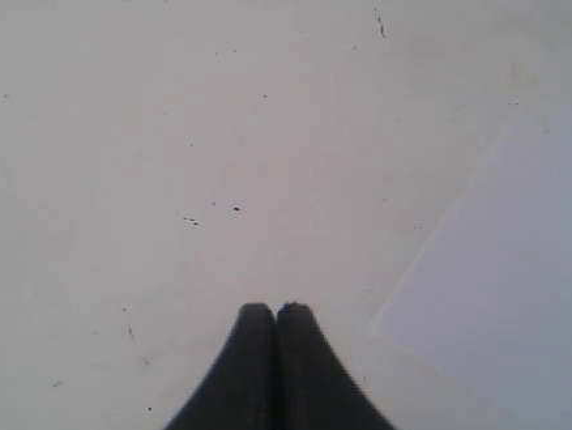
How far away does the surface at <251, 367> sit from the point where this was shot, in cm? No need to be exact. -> 9 cm.
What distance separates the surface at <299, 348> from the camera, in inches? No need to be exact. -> 4 in.
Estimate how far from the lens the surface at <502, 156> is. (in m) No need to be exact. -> 0.36 m.
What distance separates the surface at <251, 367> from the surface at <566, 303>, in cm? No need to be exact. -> 24 cm.
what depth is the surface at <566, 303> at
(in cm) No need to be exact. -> 29 cm.
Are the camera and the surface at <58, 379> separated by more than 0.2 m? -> Yep.
